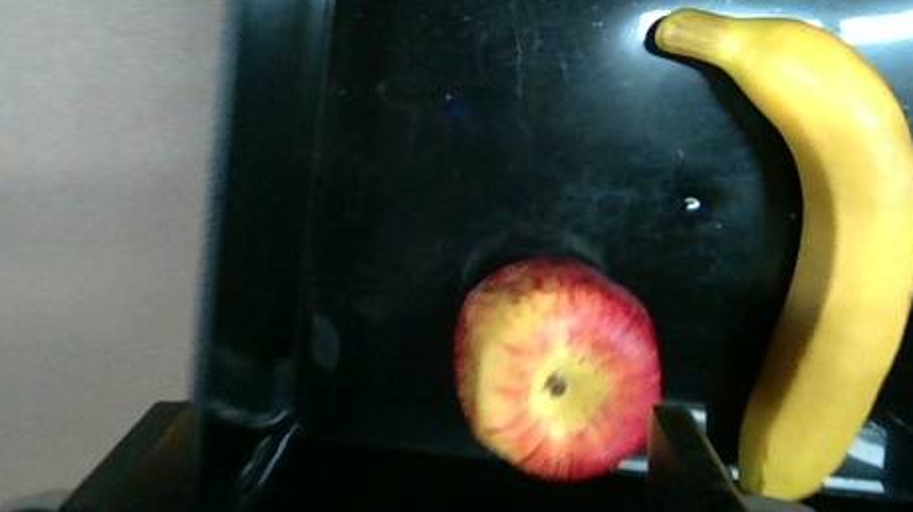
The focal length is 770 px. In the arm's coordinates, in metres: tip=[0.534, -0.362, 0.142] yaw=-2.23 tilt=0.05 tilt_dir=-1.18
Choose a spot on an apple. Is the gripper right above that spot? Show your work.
Apple: at (558, 368)
Going straight down, the gripper lands at: (437, 295)
Offset right in the picture ≈ 0.039 m
Offset up in the picture ≈ -0.009 m
Picture right, in the arm's axes = (cos(yaw), sin(yaw)) = (cos(-2.23), sin(-2.23)) = (-0.612, -0.790)
Picture up, in the arm's axes = (-sin(yaw), cos(yaw)) = (0.790, -0.612)
Move = offset right × picture right + offset up × picture up = 0.039 × (-0.612, -0.790) + (-0.009) × (0.790, -0.612) = (-0.031, -0.025) m
Target = tip + move = (0.534, -0.362) + (-0.031, -0.025) = (0.503, -0.387) m
Length of the move = √((-0.031)² + (-0.025)²) = 0.040 m
Lined up (within 0.02 m)? 0.040 ≥ 0.02, so no
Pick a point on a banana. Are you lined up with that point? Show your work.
Banana: at (842, 249)
Going straight down, the gripper lands at: (437, 295)
Offset right in the picture ≈ 0.144 m
Offset up in the picture ≈ 0.022 m
Picture right, in the arm's axes = (cos(yaw), sin(yaw)) = (cos(-2.23), sin(-2.23)) = (-0.612, -0.790)
Picture up, in the arm's axes = (-sin(yaw), cos(yaw)) = (0.790, -0.612)
Move = offset right × picture right + offset up × picture up = 0.144 × (-0.612, -0.790) + 0.022 × (0.790, -0.612) = (-0.071, -0.127) m
Target = tip + move = (0.534, -0.362) + (-0.071, -0.127) = (0.463, -0.489) m
Length of the move = √((-0.071)² + (-0.127)²) = 0.145 m
Lined up (within 0.02 m)? 0.145 ≥ 0.02, so no
